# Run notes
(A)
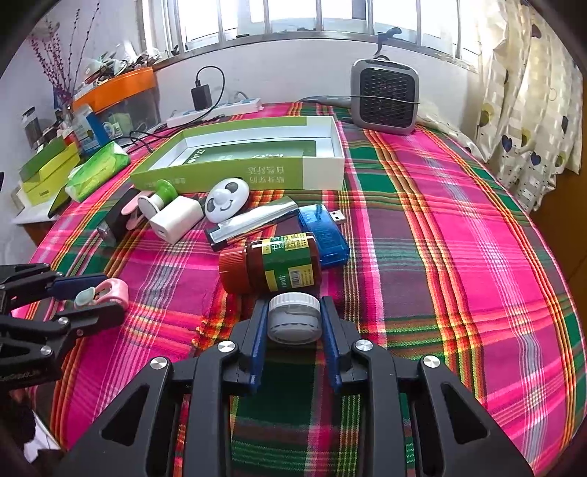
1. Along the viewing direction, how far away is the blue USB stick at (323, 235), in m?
0.150 m
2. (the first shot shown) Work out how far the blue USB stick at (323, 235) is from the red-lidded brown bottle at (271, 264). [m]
0.048 m
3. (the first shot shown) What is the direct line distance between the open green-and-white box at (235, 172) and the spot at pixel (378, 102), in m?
0.269 m
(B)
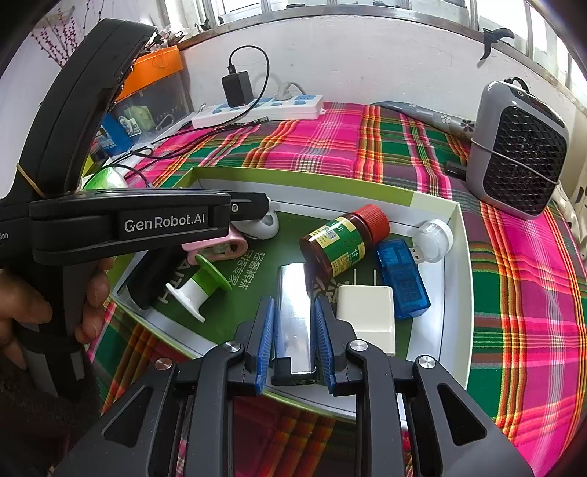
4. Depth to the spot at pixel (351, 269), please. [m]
0.146 m
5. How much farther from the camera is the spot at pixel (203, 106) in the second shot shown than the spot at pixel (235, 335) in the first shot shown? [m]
0.298 m
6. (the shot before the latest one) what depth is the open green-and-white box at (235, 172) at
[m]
0.203 m
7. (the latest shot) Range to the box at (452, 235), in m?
0.131 m
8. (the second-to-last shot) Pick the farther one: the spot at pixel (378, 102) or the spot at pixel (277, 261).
the spot at pixel (378, 102)
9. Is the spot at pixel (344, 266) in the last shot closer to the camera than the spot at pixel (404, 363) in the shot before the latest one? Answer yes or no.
no
